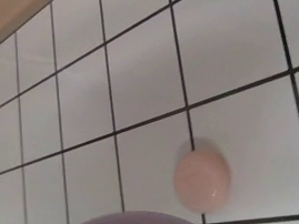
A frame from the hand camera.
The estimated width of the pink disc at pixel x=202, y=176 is 46 mm.
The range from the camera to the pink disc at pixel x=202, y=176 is 342 mm.
